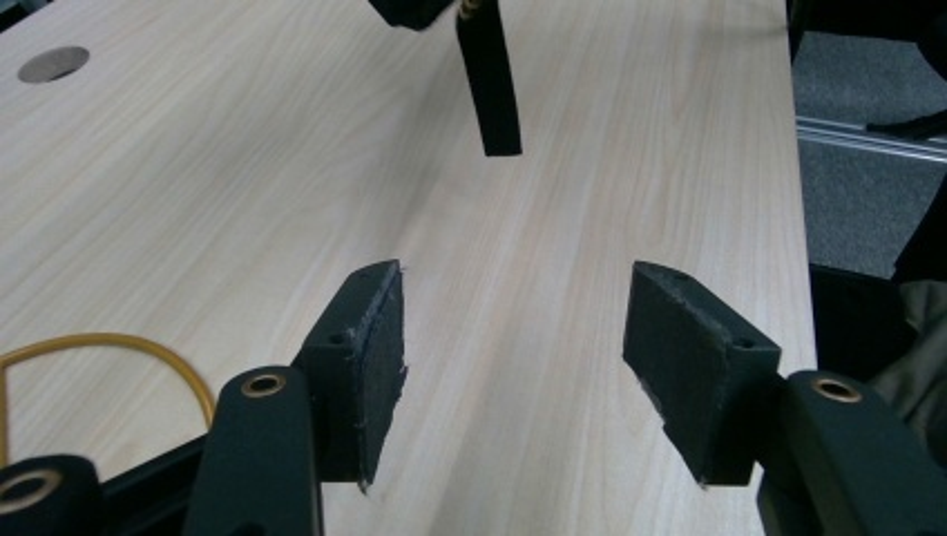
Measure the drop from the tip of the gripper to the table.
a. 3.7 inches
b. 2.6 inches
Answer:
a
